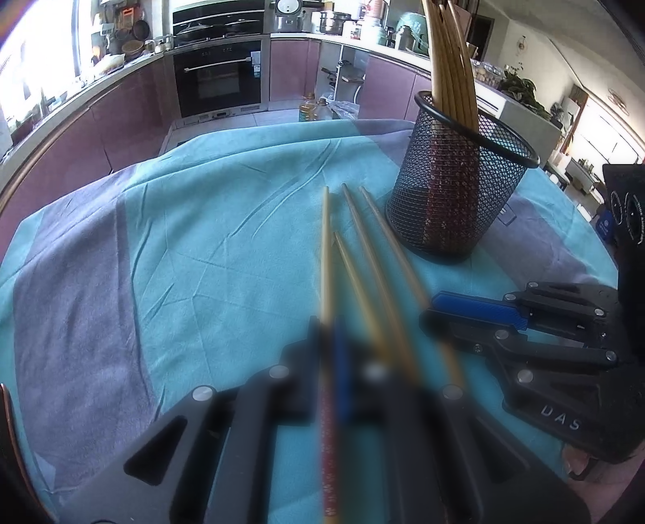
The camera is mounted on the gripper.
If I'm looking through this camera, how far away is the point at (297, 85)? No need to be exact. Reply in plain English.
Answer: Roughly 188 centimetres from the viewpoint.
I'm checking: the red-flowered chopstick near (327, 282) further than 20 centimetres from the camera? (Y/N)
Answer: N.
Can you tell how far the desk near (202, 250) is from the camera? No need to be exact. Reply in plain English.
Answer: I'd estimate 15 centimetres.
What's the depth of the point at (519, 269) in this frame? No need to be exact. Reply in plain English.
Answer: 17 centimetres from the camera.
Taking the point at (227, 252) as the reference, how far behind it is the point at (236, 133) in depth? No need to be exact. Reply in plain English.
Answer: by 7 centimetres
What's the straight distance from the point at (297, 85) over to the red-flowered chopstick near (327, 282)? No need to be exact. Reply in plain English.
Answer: Roughly 241 centimetres.
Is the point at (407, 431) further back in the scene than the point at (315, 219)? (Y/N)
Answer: N.
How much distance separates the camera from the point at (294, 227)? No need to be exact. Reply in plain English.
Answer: Somewhere near 17 centimetres.
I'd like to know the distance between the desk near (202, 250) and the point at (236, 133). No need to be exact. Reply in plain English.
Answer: Approximately 15 centimetres.
